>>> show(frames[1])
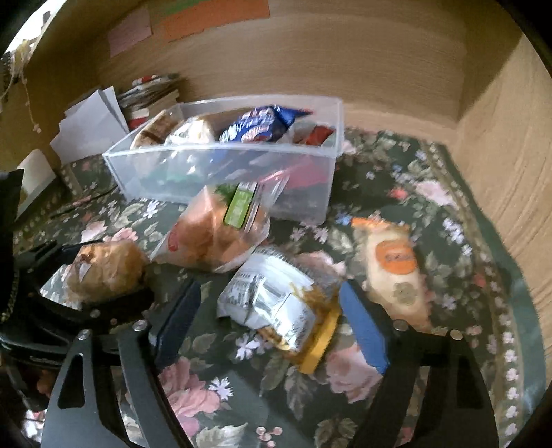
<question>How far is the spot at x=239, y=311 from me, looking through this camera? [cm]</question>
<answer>11.1 centimeters</answer>
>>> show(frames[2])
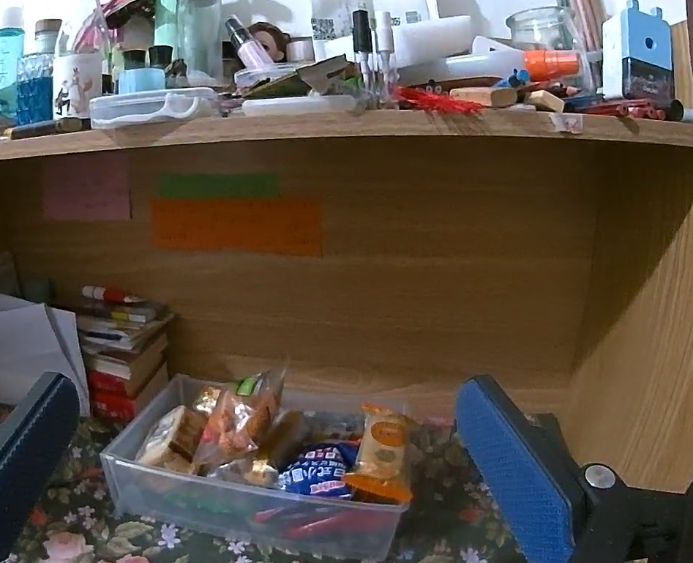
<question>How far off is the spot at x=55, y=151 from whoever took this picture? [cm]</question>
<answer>27.6 centimeters</answer>
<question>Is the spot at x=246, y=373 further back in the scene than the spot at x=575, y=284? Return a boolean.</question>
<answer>true</answer>
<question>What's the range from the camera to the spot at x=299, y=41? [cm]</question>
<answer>38.9 centimeters</answer>
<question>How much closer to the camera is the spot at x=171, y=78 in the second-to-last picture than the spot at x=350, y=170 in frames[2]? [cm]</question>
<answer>17.5 centimeters</answer>
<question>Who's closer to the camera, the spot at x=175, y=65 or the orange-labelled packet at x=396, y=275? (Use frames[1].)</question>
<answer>the orange-labelled packet at x=396, y=275</answer>
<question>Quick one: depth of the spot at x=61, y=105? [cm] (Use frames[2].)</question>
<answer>29.5 centimeters</answer>
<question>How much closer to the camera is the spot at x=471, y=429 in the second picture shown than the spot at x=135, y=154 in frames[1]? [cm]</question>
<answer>6.8 centimeters</answer>
